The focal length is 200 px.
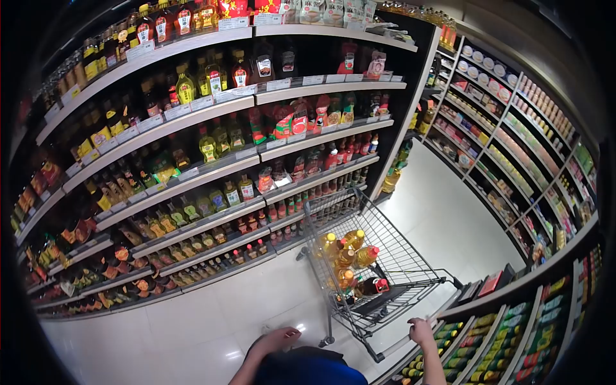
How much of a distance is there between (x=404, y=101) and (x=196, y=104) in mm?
1140

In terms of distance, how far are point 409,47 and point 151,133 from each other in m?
1.247

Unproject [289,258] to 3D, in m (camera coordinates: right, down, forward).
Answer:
(-0.198, 0.614, 1.667)

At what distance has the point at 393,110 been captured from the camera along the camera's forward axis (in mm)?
1162

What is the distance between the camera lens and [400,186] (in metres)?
2.499

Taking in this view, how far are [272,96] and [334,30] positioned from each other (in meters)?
0.340

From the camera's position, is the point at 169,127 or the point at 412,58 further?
the point at 412,58

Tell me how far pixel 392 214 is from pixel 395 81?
5.894 feet

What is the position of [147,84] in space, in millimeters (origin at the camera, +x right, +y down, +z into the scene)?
(-525, -334, 393)

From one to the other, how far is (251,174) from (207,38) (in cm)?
74.6

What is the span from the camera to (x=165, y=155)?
0.663m

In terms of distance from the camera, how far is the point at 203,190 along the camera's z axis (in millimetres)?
847

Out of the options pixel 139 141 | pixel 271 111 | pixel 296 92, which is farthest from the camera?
pixel 271 111

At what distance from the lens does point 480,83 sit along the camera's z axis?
1979mm

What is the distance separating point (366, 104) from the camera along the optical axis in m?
1.110

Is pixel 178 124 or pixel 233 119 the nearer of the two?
pixel 178 124

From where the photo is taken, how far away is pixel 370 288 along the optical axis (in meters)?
0.961

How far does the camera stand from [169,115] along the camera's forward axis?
0.488 m

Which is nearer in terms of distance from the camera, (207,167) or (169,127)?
(169,127)

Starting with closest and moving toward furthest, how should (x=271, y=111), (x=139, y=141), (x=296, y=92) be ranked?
(x=139, y=141)
(x=296, y=92)
(x=271, y=111)

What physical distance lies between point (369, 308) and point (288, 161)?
906 mm

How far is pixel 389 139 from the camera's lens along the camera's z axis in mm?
1315

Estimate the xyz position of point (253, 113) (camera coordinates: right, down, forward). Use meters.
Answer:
(-0.254, -0.328, 0.780)
